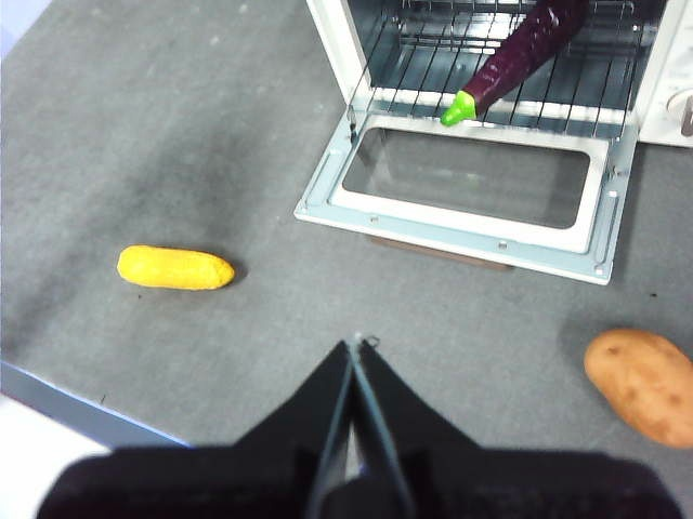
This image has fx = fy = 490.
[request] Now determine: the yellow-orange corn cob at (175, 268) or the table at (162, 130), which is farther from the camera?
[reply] That would be the table.
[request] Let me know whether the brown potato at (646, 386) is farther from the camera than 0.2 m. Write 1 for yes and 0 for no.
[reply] 1
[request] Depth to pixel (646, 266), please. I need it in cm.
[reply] About 43.0 cm from the camera.
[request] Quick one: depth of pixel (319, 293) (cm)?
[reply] Around 49.7 cm.
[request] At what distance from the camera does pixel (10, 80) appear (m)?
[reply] Somewhere near 0.804 m.
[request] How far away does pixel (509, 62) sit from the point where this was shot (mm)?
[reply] 420 mm or so.
